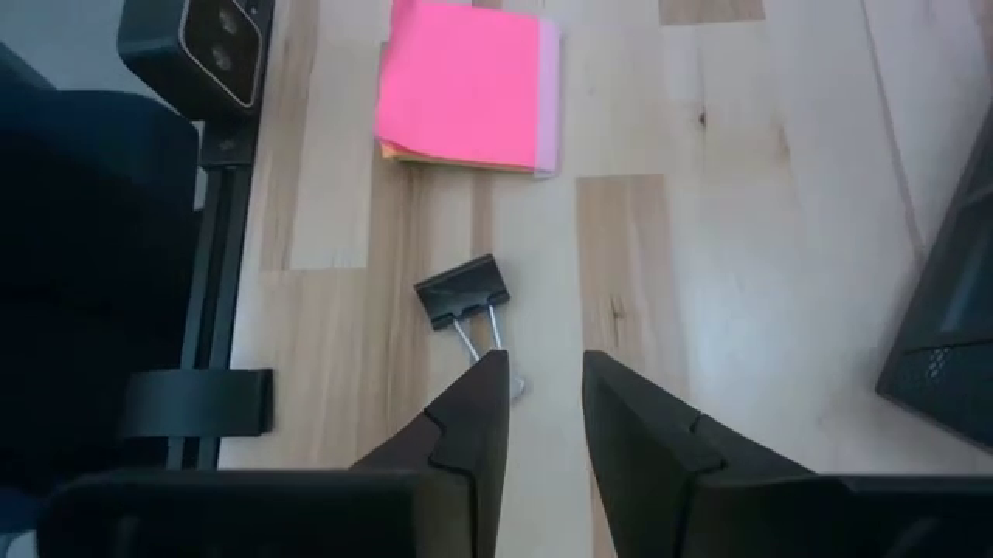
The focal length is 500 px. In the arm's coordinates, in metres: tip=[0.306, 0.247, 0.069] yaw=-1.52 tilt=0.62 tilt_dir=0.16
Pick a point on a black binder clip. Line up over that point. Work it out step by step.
Black binder clip: pixel (463, 293)
Going straight down, the gripper lands at: (544, 387)
Gap right in the picture ≈ -0.030 m
Gap up in the picture ≈ 0.035 m
Picture right, in the arm's axes = (cos(yaw), sin(yaw)) = (cos(-1.52), sin(-1.52)) = (0.051, -0.999)
Picture up, in the arm's axes = (-sin(yaw), cos(yaw)) = (0.999, 0.051)
Move = gap right × picture right + gap up × picture up = -0.030 × (0.051, -0.999) + 0.035 × (0.999, 0.051) = (0.033, 0.032) m
New position = tip + move = (0.306, 0.247) + (0.033, 0.032) = (0.339, 0.279) m
Distance to move = √(0.033² + 0.032²) = 0.046 m
Lined up before the move (within 0.02 m)? 0.046 ≥ 0.02, so no
